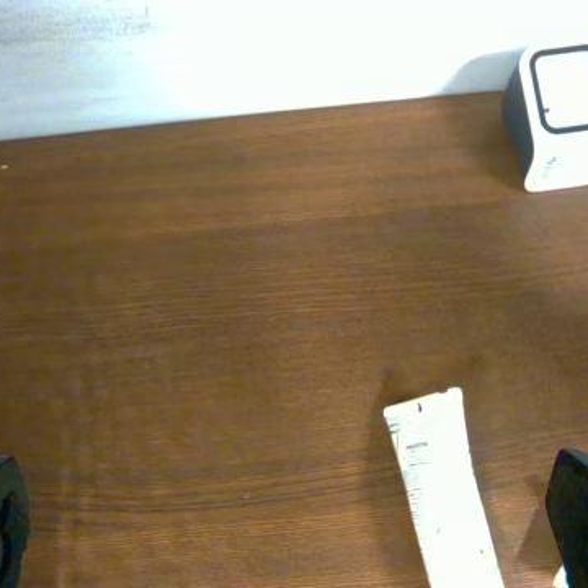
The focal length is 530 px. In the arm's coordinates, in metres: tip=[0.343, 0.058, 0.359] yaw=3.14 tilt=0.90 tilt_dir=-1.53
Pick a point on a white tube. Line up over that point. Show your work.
White tube: pixel (425, 418)
Going straight down, the gripper lands at: (311, 531)
Offset right in the image ≈ 0.096 m
Offset up in the image ≈ 0.086 m
Image right, in the arm's axes = (cos(yaw), sin(yaw)) = (cos(3.14), sin(3.14)) = (-1.000, 0.002)
Image up, in the arm's axes = (-sin(yaw), cos(yaw)) = (-0.002, -1.000)
Move = offset right × image right + offset up × image up = 0.096 × (-1.000, 0.002) + 0.086 × (-0.002, -1.000) = (-0.096, -0.086) m
Target = tip + move = (0.343, 0.058) + (-0.096, -0.086) = (0.247, -0.028) m
Distance to move = √((-0.096)² + (-0.086)²) = 0.129 m
Lined up before moving (within 0.02 m)? 0.129 ≥ 0.02, so no
